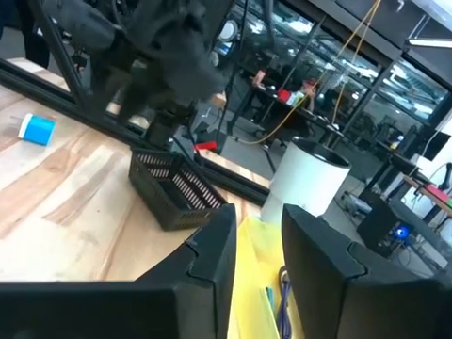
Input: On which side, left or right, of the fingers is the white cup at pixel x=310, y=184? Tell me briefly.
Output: Right, no doubt.
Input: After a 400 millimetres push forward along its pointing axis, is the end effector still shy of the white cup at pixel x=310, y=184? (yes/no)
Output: no
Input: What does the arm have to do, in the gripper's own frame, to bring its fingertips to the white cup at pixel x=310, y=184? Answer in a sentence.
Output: Move 101 millimetres right, 130 millimetres down and 335 millimetres forward.
